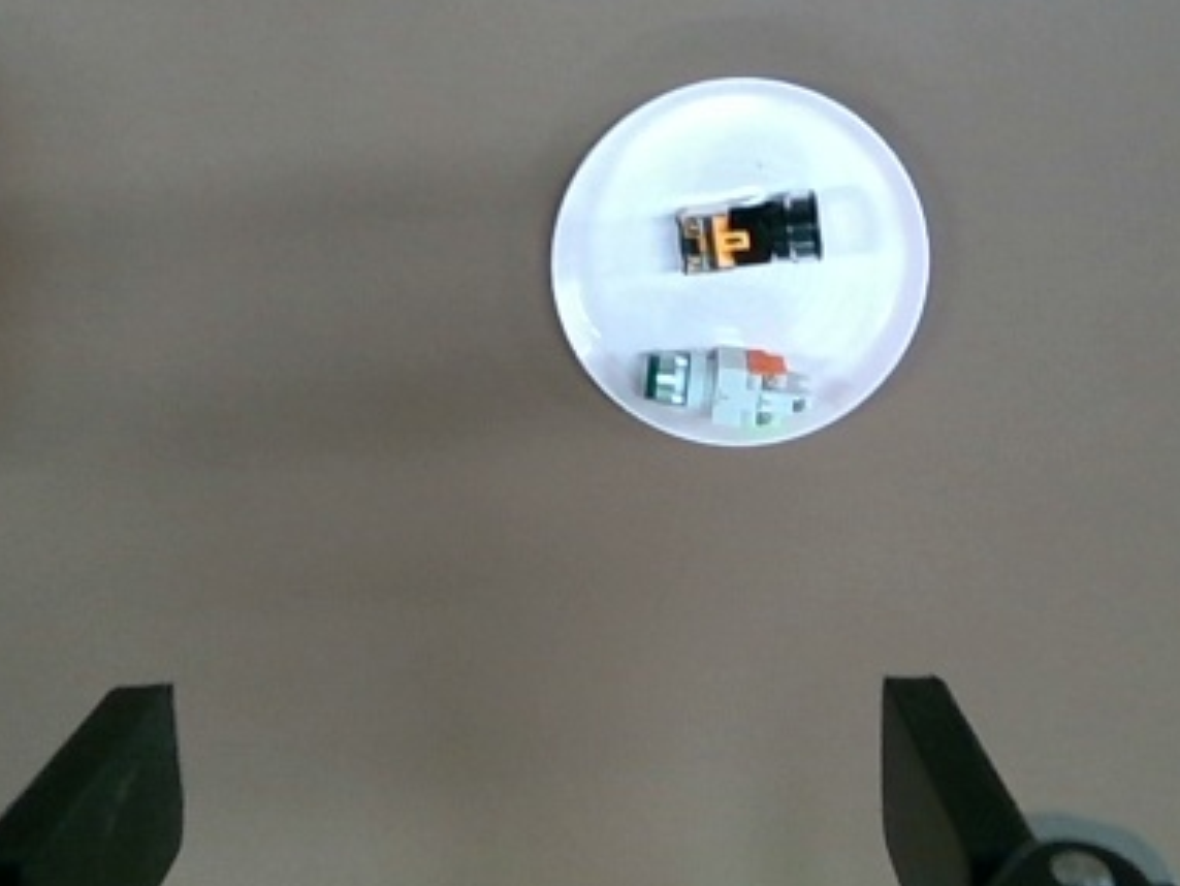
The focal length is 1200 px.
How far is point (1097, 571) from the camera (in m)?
0.634
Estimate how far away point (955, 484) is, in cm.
62.8
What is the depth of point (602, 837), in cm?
68.1
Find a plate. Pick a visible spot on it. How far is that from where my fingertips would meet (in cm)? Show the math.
Where the fingertips would meet: pixel (528, 704), depth ~ 16.4 cm
Plate: pixel (729, 140), depth ~ 59.2 cm
Ahead = object depth - fingertip depth = 59.2 - 16.4 = 42.8 cm
Right of the fingertips ~ 7.1 cm
Down from the fingertips ~ -12.2 cm
Straight-line distance = sqrt(ahead**2 + right**2 + down**2) = sqrt(42.8**2 + 7.1**2 + (-12.2)**2) = 45.1 cm
